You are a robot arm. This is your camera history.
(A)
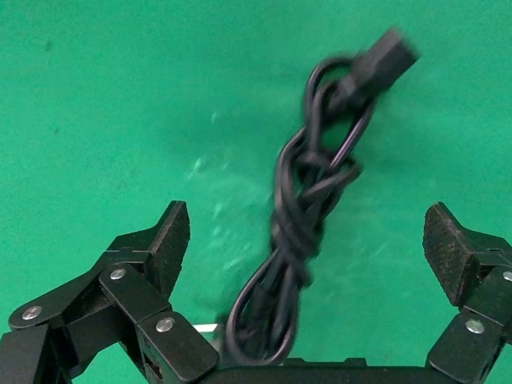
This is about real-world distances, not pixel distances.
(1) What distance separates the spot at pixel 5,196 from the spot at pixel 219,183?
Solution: 13.7 cm
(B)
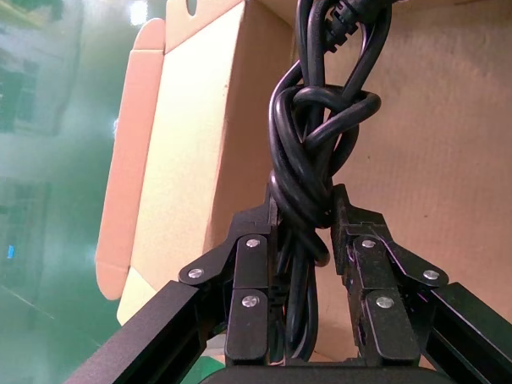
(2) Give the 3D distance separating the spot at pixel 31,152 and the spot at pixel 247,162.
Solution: 41.9 cm
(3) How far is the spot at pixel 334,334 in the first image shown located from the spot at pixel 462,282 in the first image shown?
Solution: 13.4 cm
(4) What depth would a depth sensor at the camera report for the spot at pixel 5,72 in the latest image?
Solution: 60.8 cm
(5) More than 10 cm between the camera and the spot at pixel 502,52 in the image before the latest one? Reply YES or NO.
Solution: YES
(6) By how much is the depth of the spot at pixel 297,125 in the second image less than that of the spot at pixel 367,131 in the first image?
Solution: 7.2 cm
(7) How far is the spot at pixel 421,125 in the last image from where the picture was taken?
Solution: 20.8 cm
